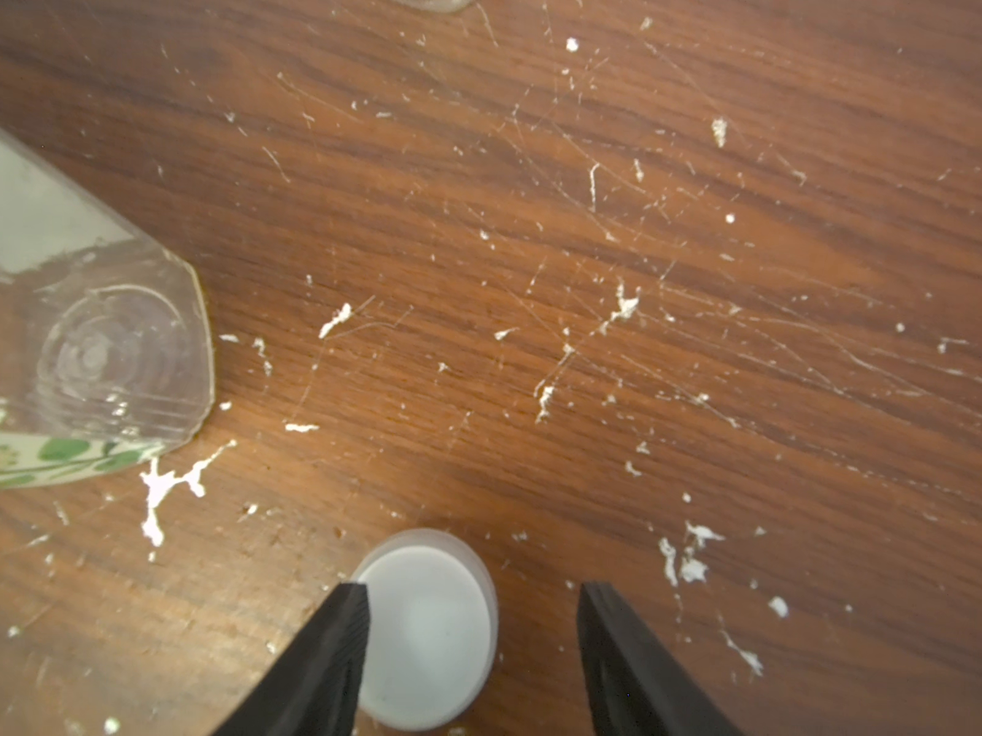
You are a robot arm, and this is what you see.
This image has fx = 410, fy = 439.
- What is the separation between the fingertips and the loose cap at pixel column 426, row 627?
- 0.9 centimetres
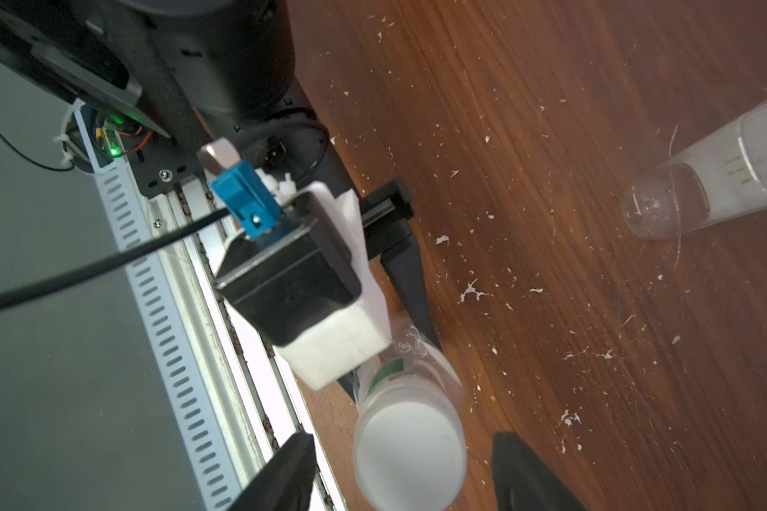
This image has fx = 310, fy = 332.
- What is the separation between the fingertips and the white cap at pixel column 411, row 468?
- 1.2 centimetres
